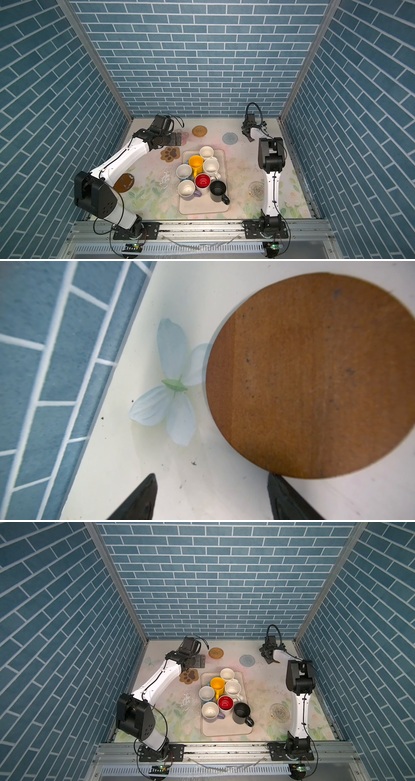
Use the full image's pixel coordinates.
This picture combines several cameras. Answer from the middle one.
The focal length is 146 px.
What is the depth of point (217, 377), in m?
0.110
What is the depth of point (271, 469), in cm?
8.9
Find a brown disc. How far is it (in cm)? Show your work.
Location: (314, 373)
Opposite edges: (310, 274), (310, 478)
Apparent size = 478 − 274 = 204 px
Actual size ≈ 11.2 cm
Distance = focal length × actual size ÷ apparent size = 146 × 11.2 ÷ 204 = 8.0 cm
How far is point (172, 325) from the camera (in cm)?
14.3
